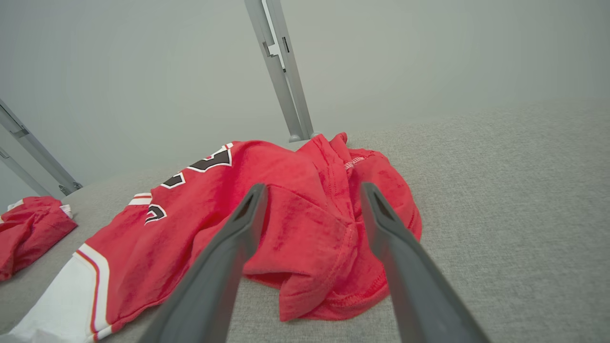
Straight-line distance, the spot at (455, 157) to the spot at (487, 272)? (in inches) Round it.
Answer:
6in
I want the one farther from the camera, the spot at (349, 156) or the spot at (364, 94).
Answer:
the spot at (364, 94)
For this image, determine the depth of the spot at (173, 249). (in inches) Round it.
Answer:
8in
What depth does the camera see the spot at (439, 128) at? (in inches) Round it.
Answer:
13in
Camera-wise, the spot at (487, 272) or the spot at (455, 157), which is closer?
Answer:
the spot at (487, 272)
